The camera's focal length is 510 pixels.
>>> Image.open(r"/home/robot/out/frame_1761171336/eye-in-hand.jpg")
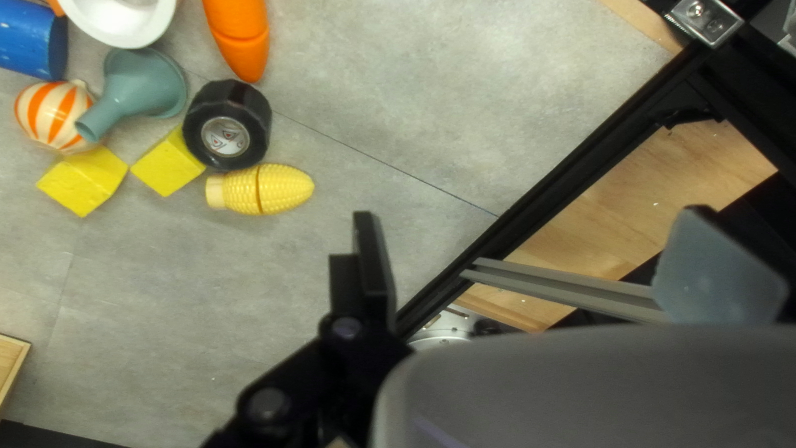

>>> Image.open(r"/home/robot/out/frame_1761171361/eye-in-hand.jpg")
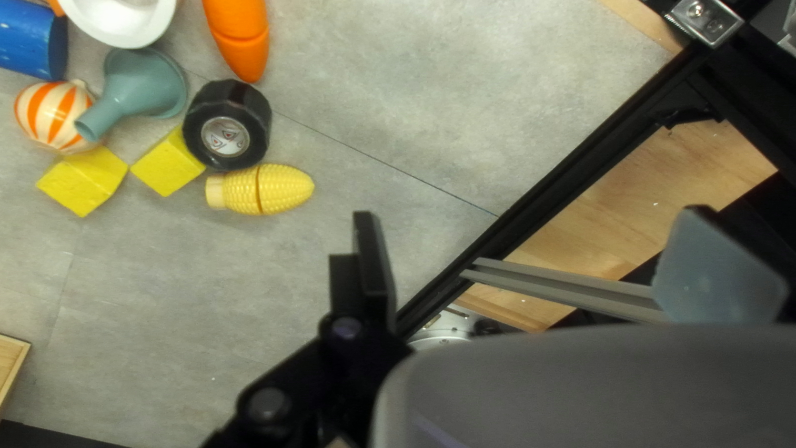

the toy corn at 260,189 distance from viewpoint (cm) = 36.2
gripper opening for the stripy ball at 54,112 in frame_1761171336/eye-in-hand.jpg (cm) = 3.7
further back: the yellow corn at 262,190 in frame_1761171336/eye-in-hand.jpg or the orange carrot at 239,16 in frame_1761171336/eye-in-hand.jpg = yellow corn
